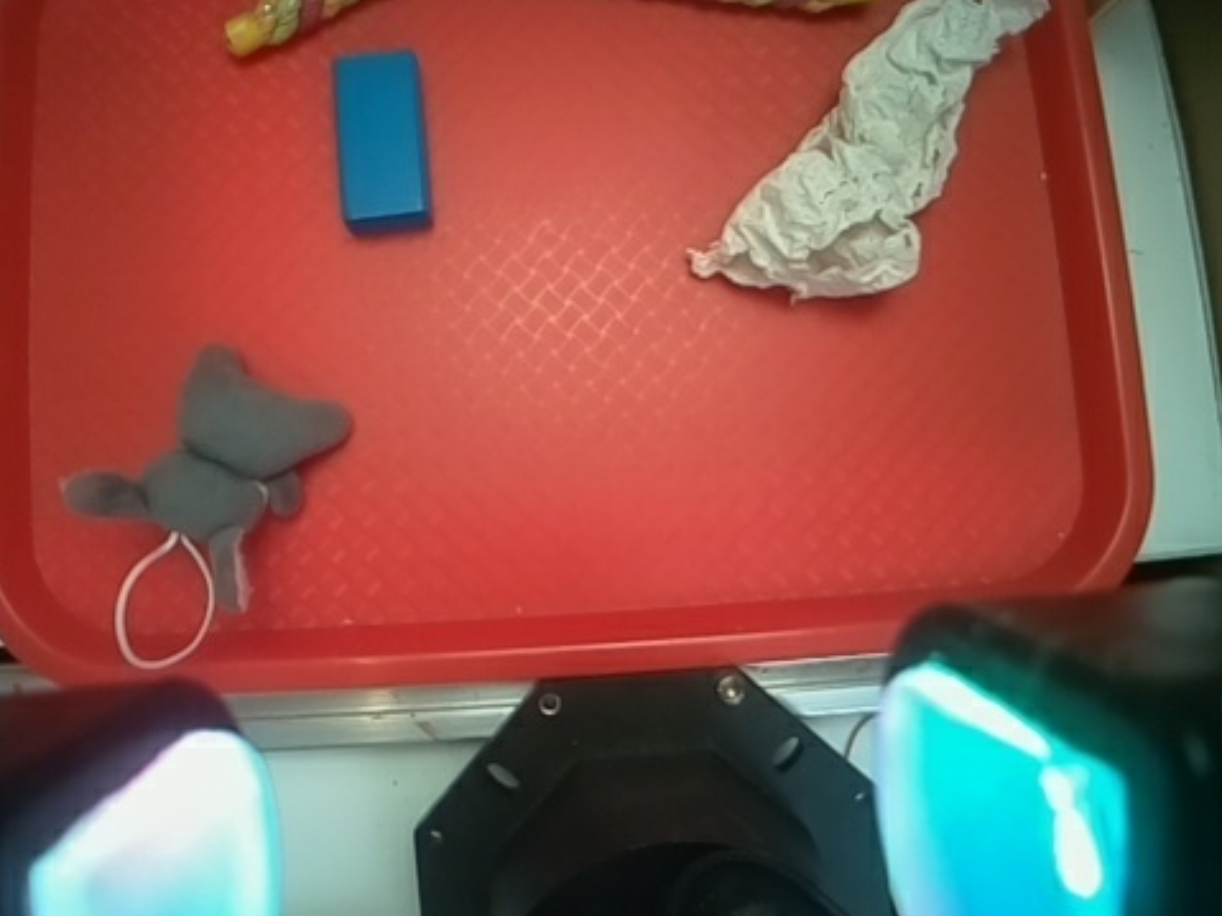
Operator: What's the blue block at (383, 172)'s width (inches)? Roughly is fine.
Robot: 1 inch.
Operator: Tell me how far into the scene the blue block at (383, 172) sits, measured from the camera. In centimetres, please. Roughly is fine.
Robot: 28 centimetres.
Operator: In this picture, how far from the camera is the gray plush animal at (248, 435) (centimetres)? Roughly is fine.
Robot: 26 centimetres.
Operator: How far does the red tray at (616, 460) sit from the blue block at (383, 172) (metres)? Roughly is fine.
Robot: 0.12 metres.
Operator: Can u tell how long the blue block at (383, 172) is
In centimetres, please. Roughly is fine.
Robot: 6 centimetres.
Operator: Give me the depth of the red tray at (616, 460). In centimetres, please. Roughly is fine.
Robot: 29 centimetres.
